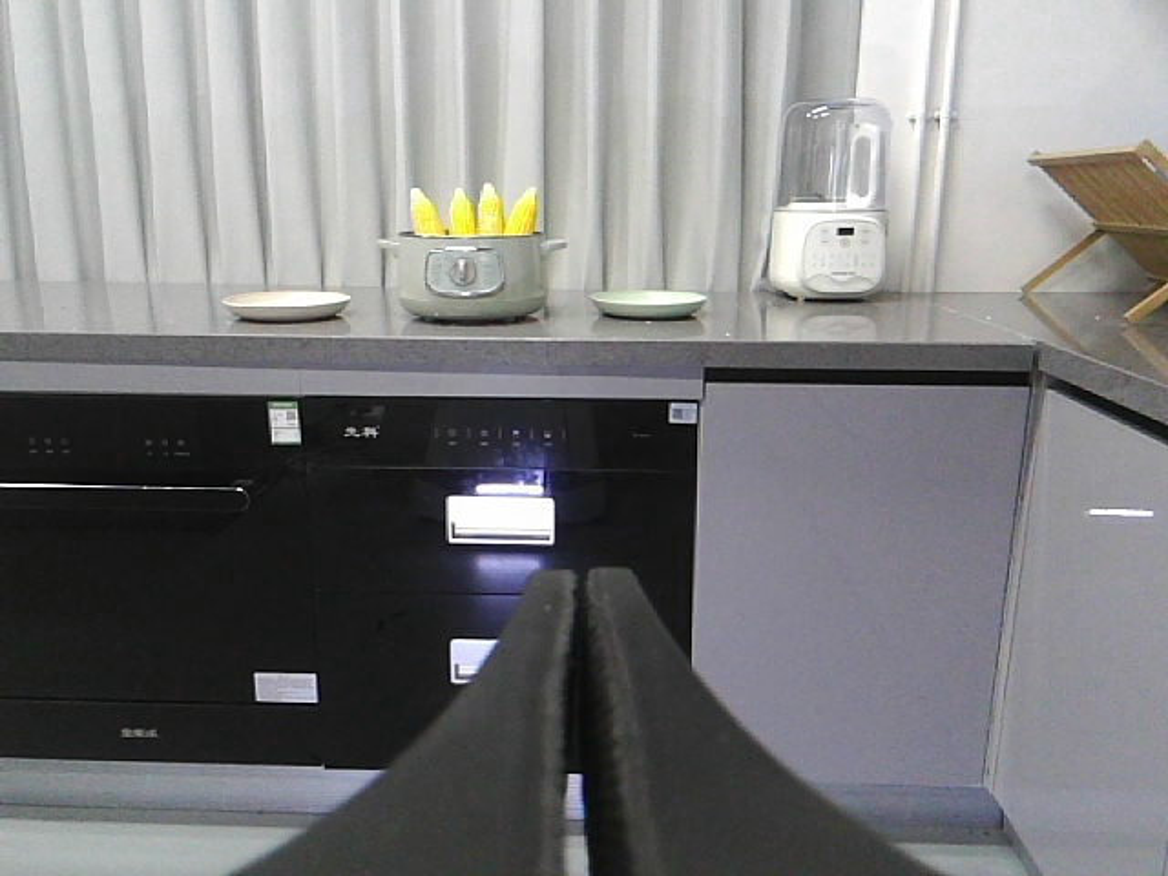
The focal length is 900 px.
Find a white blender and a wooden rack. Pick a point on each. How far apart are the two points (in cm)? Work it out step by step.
White blender: pixel (833, 203), depth ≈ 168.9 cm
Wooden rack: pixel (1103, 203), depth ≈ 166.4 cm
Difference across the image ≈ 48.1 cm
Depth difference = 168.9 - 166.4 = 2.5 cm
Total distance = √(difference across the image² + depth difference²) = √(48.1² + 2.5²) = 48.2 cm
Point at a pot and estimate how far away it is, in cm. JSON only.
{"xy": [471, 276], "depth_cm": 136.3}
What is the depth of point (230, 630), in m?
1.423
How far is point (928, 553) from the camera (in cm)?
136.0
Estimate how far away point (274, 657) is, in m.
1.435
